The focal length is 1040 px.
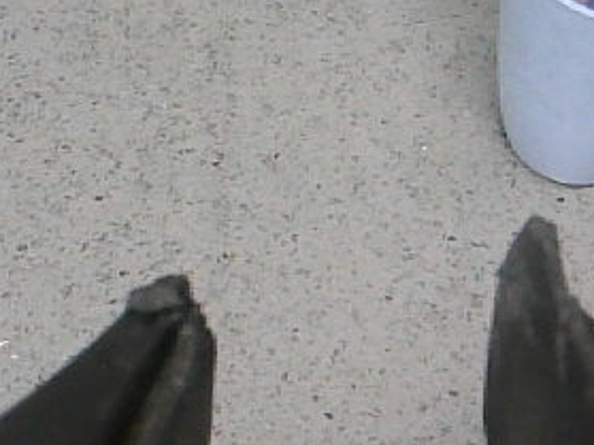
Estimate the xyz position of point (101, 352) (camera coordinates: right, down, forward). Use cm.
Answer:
(-1.8, 1.2, 10.2)

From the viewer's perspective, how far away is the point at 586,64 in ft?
1.036

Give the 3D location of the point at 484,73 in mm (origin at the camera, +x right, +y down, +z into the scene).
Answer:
(77, -61, 422)

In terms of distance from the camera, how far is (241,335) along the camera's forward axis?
0.365 metres

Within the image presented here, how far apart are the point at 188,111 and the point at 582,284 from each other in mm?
166

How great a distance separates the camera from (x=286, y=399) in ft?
1.156

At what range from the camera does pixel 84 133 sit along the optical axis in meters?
0.412

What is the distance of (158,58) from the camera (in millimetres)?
431

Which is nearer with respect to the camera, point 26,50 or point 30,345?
point 30,345

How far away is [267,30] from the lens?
17.23 inches

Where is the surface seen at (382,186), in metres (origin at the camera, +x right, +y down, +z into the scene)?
(0.032, -0.014, 0.395)

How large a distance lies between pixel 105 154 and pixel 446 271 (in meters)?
0.138

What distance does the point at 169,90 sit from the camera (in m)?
0.422

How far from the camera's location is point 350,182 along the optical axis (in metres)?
0.396

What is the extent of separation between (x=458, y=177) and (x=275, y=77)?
0.087 m

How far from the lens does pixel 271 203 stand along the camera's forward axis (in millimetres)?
392

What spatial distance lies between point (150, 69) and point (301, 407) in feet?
0.518

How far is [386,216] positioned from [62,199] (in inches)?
4.74

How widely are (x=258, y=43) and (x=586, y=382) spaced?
35.2 cm
